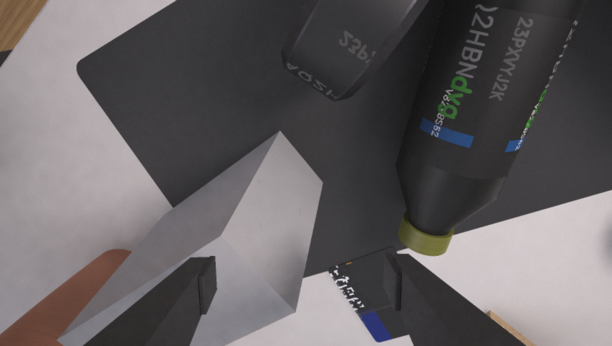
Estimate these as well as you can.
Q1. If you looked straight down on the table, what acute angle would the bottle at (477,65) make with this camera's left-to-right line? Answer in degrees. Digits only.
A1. 82

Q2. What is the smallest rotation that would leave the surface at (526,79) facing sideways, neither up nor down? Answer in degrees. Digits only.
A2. 72

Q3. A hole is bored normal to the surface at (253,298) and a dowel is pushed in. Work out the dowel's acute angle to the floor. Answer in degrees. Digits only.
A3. 90

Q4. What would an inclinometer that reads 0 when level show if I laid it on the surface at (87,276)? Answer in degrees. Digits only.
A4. 82

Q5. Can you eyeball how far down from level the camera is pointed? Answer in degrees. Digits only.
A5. 62

